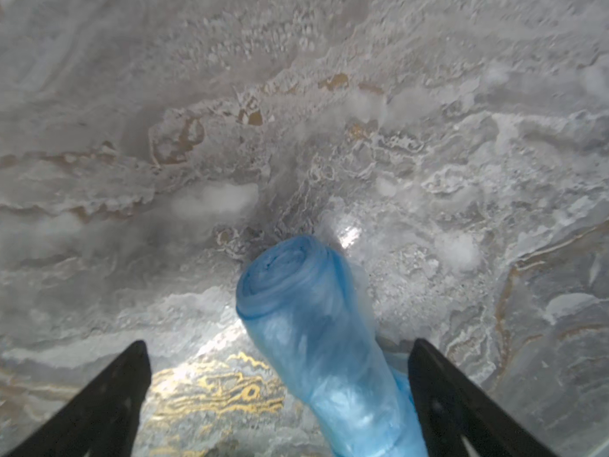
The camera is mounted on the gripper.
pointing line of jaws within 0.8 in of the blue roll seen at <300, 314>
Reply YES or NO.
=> YES
